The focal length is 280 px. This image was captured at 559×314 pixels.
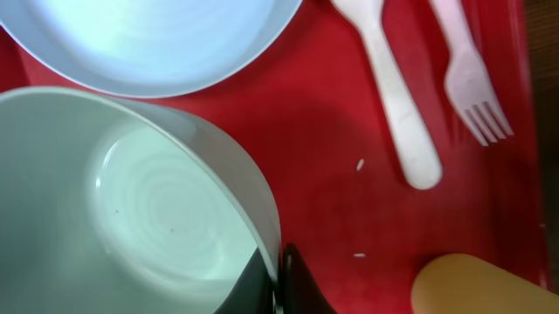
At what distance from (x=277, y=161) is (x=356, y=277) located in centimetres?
9.3

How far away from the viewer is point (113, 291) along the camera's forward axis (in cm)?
13.1

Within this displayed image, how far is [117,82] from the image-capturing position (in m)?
0.162

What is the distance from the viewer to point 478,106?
0.547ft

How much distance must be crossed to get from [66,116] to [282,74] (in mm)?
109

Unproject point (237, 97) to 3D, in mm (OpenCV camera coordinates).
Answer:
(-26, -36, 170)

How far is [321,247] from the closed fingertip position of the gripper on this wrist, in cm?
9.5

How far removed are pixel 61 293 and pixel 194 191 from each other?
7.1cm

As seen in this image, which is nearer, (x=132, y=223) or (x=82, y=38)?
(x=132, y=223)

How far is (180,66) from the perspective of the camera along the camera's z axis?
0.544ft

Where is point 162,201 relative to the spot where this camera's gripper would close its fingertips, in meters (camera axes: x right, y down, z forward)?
(-0.053, -0.014, 0.033)

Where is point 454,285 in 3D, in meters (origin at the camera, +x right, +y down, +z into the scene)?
(0.096, 0.070, 0.154)

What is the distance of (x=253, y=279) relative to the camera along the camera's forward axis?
0.223ft

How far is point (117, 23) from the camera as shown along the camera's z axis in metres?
0.163

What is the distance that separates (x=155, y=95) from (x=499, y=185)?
0.214 metres

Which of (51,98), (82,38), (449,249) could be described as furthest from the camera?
(449,249)

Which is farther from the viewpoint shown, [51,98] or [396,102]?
[396,102]

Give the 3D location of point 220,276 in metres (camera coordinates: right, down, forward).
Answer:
(-0.027, 0.054, 0.128)

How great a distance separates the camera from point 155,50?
6.48 inches

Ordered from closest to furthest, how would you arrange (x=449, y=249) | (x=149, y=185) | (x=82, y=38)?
(x=149, y=185) < (x=82, y=38) < (x=449, y=249)

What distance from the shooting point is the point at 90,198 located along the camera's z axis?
0.428 feet

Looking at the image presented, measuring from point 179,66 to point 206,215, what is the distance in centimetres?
9.3

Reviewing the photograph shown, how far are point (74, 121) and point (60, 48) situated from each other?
80 mm

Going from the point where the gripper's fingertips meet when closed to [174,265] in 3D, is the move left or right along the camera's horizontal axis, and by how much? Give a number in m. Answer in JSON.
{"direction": "left", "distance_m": 0.050}

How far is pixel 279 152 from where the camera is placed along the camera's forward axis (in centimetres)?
17.5

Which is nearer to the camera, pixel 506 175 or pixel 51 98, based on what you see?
pixel 51 98

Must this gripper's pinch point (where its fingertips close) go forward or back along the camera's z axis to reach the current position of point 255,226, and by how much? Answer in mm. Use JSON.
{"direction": "back", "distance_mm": 18}
